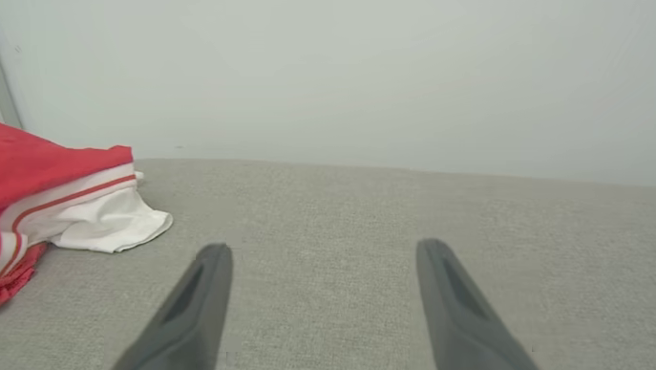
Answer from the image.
farther from camera: the spot at (287, 8) than the spot at (529, 276)? Return JSON. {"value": true}
farther from camera: the spot at (535, 281) than the spot at (232, 19)? Return JSON. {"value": false}
farther from camera: the spot at (76, 15) than the spot at (159, 269)? Return JSON. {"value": true}
So how far away from us is the spot at (628, 163) in this picture? I need it in cm. Return JSON. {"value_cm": 64.8}
I need the actual distance from the spot at (159, 269) to the spot at (529, 276), not the on-screen one. I need it in cm. Return JSON. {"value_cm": 26.2}
